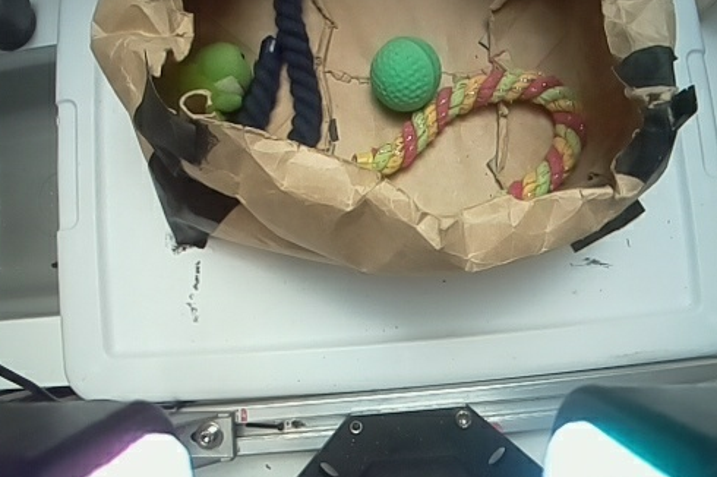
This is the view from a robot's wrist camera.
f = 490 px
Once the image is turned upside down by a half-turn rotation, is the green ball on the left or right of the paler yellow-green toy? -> Left.
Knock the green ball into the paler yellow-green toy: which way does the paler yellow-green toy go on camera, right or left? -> Left.
